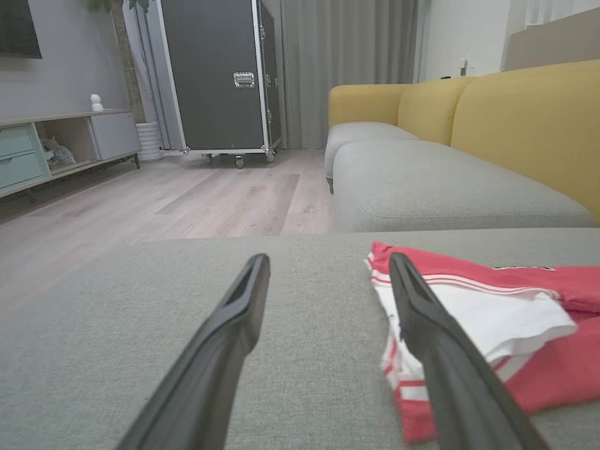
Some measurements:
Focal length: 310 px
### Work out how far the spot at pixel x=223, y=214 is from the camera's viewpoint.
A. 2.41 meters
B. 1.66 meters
B

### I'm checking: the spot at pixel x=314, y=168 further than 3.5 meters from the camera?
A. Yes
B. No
B

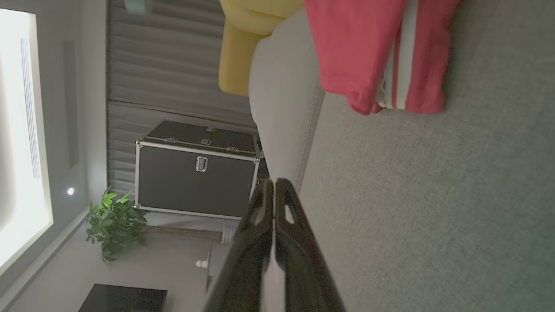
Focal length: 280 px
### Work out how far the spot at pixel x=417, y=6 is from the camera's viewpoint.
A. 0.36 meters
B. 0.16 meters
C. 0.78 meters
B

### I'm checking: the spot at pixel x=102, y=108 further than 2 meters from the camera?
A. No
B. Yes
B

